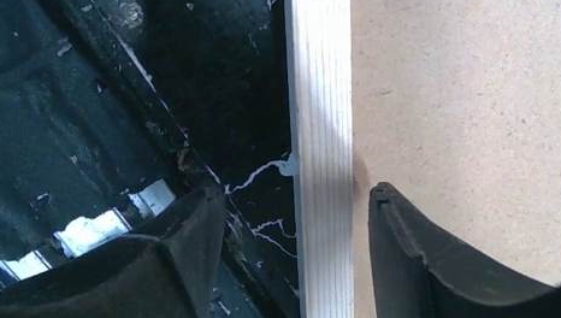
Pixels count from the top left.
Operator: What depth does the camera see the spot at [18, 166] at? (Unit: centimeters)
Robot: The spot at [18, 166] has a depth from the camera of 16.4 centimeters.
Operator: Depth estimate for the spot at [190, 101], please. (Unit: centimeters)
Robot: The spot at [190, 101] lies at roughly 15.8 centimeters from the camera.
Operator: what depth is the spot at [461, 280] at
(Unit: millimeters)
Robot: In this image, the depth of the spot at [461, 280] is roughly 76 millimeters.
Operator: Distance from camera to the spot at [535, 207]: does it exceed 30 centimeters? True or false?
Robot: False.
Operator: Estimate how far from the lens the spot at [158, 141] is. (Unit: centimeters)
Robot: Along the camera's viewing axis, the spot at [158, 141] is 16.5 centimeters out.
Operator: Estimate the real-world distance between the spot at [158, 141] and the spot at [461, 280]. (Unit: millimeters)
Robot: distance from the spot at [158, 141] to the spot at [461, 280] is roughly 112 millimeters
